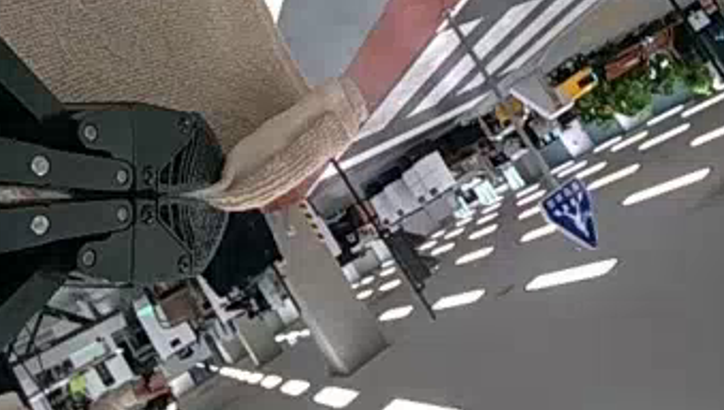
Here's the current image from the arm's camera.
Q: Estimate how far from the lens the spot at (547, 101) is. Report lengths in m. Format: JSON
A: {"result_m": 7.21}
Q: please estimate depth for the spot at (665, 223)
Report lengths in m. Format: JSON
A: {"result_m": 4.95}
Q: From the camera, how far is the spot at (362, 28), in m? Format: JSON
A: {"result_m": 2.88}
